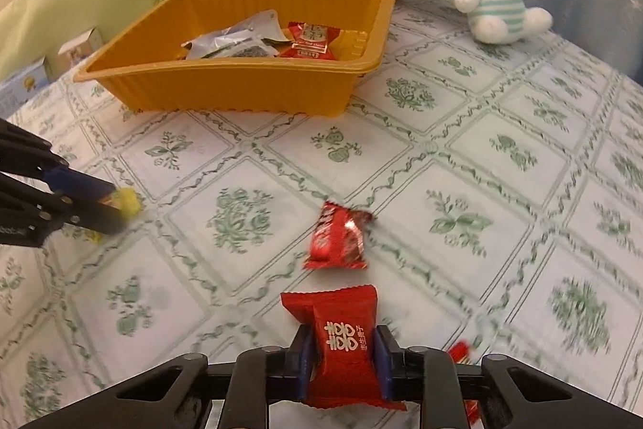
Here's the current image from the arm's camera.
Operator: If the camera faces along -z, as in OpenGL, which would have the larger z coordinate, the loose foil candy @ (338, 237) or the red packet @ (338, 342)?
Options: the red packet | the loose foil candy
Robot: the red packet
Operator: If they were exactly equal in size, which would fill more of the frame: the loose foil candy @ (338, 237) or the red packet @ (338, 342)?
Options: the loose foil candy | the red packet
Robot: the red packet
